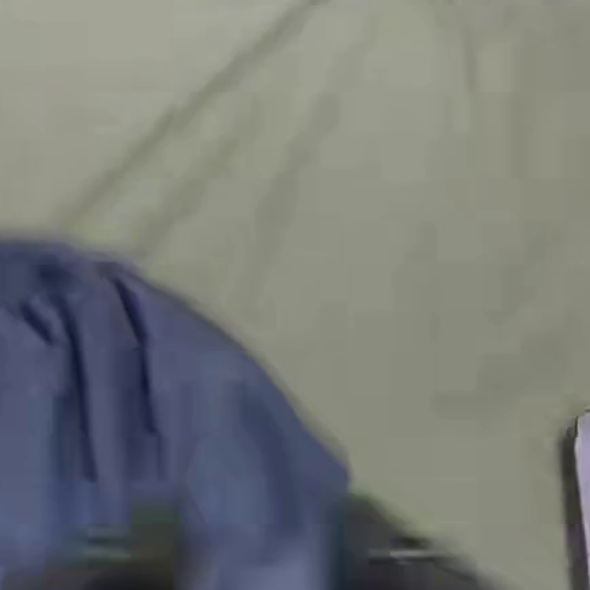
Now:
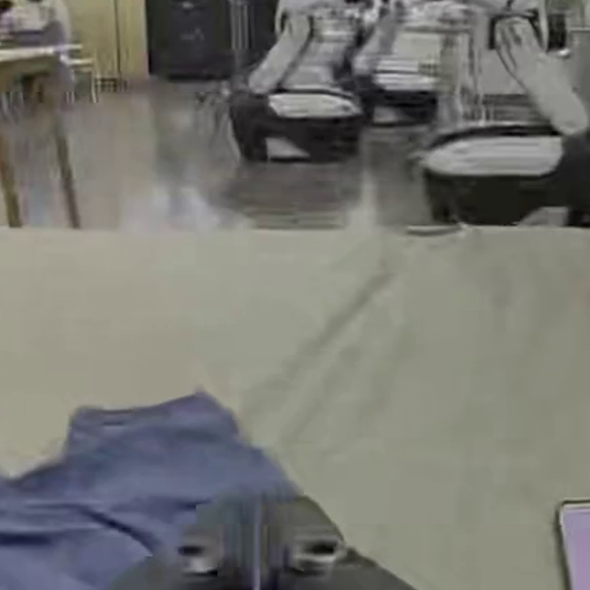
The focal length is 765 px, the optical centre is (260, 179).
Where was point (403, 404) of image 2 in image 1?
[327, 200]
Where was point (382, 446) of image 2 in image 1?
[288, 275]
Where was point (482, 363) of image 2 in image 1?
[451, 142]
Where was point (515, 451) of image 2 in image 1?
[502, 305]
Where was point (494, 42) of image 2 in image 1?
out of view
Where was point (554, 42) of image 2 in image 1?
out of view
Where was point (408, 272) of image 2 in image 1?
[351, 0]
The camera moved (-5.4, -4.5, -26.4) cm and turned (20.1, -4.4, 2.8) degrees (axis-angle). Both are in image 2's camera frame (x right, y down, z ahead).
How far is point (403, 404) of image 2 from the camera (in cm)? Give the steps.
In image 1: (327, 200)
Lens distortion: too large to triangulate
Depth: about 68.1 cm
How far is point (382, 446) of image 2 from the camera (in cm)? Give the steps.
In image 1: (288, 275)
Lens distortion: too large to triangulate
Depth: about 61.4 cm
